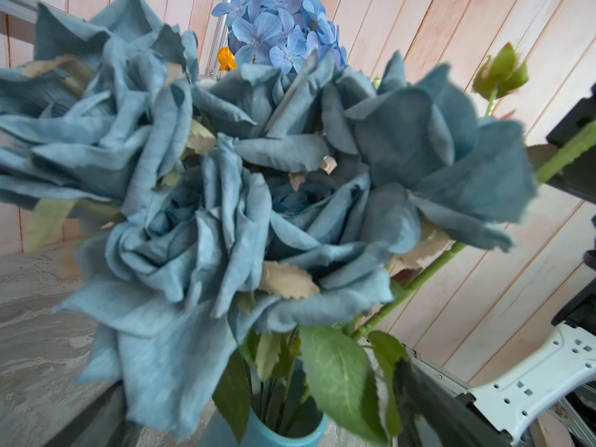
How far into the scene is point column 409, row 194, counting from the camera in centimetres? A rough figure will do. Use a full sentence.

The image puts point column 409, row 194 at a depth of 9 centimeters.

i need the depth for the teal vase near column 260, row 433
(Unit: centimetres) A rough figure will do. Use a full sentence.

The teal vase near column 260, row 433 sits 16 centimeters from the camera.

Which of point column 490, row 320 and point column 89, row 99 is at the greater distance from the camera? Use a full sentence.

Between point column 89, row 99 and point column 490, row 320, the one that lies farther from the camera is point column 490, row 320.

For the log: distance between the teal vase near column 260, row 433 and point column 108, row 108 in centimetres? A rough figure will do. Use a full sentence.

The distance separating the teal vase near column 260, row 433 and point column 108, row 108 is roughly 18 centimeters.

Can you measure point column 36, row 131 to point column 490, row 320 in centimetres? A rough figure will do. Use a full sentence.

The Euclidean distance from point column 36, row 131 to point column 490, row 320 measures 83 centimeters.

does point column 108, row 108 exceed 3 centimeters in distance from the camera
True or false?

true

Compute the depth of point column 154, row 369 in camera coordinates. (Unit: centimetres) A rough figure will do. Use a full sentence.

Looking through the camera, point column 154, row 369 is about 7 centimeters away.

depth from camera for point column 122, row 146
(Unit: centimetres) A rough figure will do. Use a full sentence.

The camera sees point column 122, row 146 at a depth of 7 centimeters.

